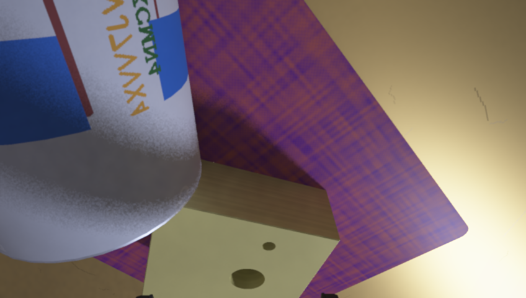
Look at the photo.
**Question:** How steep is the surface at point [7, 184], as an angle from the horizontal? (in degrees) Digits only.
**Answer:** 8

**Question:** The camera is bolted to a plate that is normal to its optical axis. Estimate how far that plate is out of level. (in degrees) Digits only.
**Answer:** 34

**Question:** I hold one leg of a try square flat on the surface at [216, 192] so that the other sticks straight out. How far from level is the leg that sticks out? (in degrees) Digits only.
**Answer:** 0

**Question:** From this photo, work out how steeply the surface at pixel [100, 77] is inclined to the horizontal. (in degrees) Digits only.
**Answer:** 48

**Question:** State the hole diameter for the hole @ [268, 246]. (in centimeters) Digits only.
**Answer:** 0.6

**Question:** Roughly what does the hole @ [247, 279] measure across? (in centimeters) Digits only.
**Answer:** 1.9

